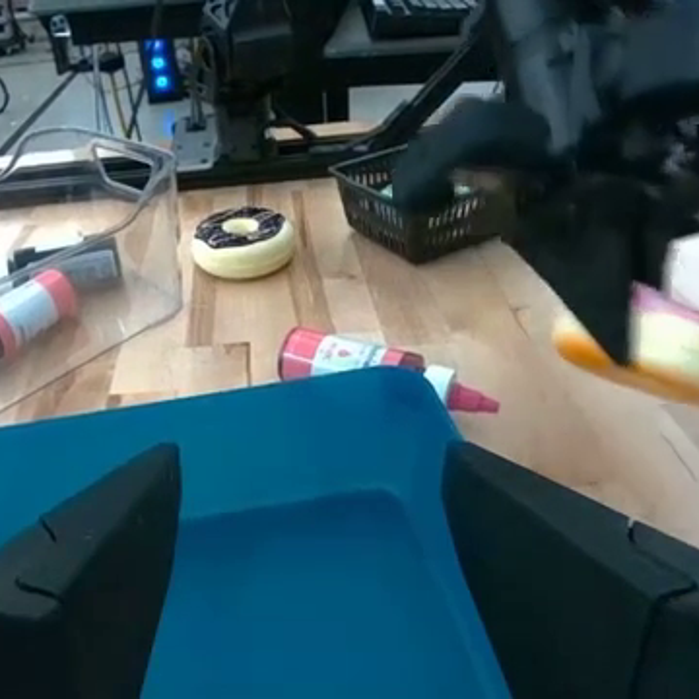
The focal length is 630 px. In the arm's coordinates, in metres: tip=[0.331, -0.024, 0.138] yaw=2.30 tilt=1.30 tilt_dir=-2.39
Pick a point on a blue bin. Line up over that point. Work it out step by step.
Blue bin: at (319, 600)
Spot straight below the gripper: below the picture
Gap right in the picture ≈ 0.000 m
Gap up in the picture ≈ 0.076 m
Picture right, in the arm's axes = (cos(yaw), sin(yaw)) = (cos(2.30), sin(2.30)) = (-0.666, 0.746)
Picture up, in the arm's axes = (-sin(yaw), cos(yaw)) = (-0.746, -0.666)
Move = gap right * picture right + gap up * picture up = 0.000 * (-0.666, 0.746) + 0.076 * (-0.746, -0.666) = (-0.057, -0.051) m
New position = tip + move = (0.331, -0.024) + (-0.057, -0.051) = (0.274, -0.075) m
Distance to move = sqrt((-0.057)^2 + (-0.051)^2) = 0.076 m
Lined up to begin with (within 0.02 m)? 0.076 >= 0.02, so no
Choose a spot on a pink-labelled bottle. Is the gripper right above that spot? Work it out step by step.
Pink-labelled bottle: at (315, 356)
Spot straight below the gripper: below the picture
Gap right in the picture ≈ 0.010 m
Gap up in the picture ≈ 0.207 m
Picture right, in the arm's axes = (cos(yaw), sin(yaw)) = (cos(2.30), sin(2.30)) = (-0.666, 0.746)
Picture up, in the arm's axes = (-sin(yaw), cos(yaw)) = (-0.746, -0.666)
Move = gap right * picture right + gap up * picture up = 0.010 * (-0.666, 0.746) + 0.207 * (-0.746, -0.666) = (-0.161, -0.130) m
New position = tip + move = (0.331, -0.024) + (-0.161, -0.130) = (0.170, -0.154) m
Distance to move = sqrt((-0.161)^2 + (-0.130)^2) = 0.207 m
Lined up (within 0.02 m)? 0.207 >= 0.02, so no
